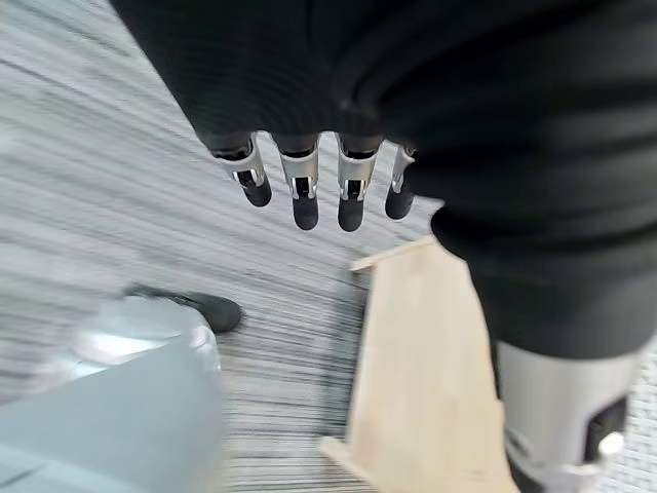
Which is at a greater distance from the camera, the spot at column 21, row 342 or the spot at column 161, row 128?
the spot at column 161, row 128
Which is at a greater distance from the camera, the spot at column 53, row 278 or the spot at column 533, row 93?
the spot at column 53, row 278
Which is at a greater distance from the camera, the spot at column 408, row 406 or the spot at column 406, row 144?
the spot at column 408, row 406
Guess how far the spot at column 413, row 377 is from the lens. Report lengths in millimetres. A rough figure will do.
490 mm
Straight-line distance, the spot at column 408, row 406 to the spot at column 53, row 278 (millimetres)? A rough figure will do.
544 mm
